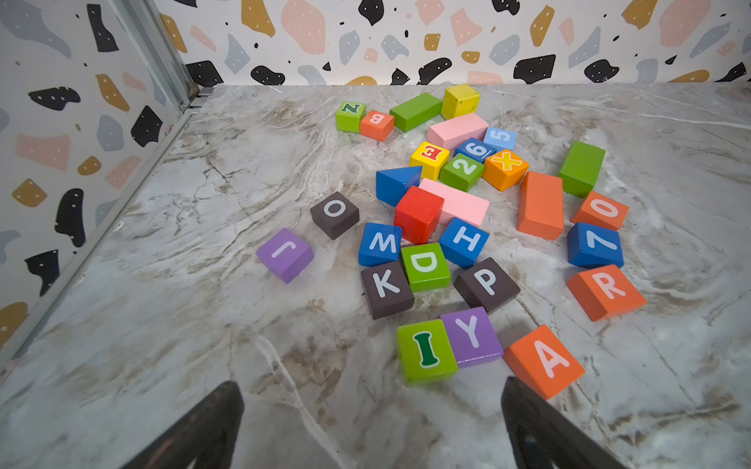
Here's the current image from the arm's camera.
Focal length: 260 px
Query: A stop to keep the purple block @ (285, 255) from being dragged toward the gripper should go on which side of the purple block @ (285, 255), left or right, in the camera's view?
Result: Right
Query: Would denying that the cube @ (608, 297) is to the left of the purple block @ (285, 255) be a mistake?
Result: No
